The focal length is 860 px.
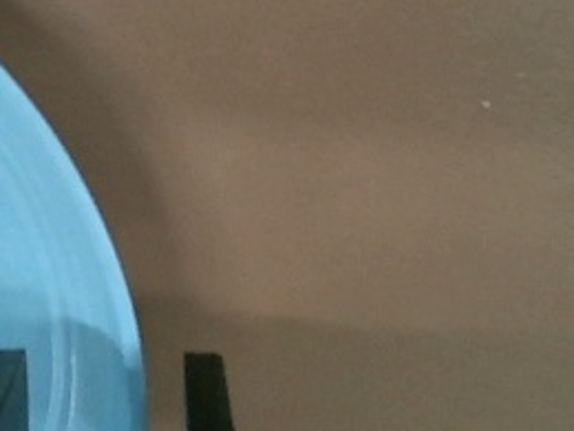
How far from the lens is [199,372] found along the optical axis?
0.153 meters

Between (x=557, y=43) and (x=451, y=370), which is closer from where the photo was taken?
(x=557, y=43)

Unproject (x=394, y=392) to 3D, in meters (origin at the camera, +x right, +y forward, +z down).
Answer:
(0.021, 0.190, 0.036)

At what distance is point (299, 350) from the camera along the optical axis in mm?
185

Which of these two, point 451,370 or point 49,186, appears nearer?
point 49,186

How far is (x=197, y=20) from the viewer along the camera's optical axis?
0.160 metres

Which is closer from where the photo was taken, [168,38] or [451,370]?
[168,38]

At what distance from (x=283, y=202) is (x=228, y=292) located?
2.3cm

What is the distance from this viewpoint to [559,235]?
0.591 feet

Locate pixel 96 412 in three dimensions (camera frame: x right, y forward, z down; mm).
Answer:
(-38, 173, 39)

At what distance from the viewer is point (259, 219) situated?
17.5 cm

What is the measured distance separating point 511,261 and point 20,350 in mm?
100

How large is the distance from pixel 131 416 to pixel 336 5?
8.5cm

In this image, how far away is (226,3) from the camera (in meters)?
0.159

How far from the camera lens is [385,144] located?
0.171 m

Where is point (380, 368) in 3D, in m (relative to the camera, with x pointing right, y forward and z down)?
(0.019, 0.188, 0.031)

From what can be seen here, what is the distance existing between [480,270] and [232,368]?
0.054m

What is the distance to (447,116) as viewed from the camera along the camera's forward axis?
17.0cm

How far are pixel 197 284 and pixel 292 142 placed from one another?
3.6 centimetres

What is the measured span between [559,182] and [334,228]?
1.75 inches

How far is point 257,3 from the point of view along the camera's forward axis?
160 millimetres
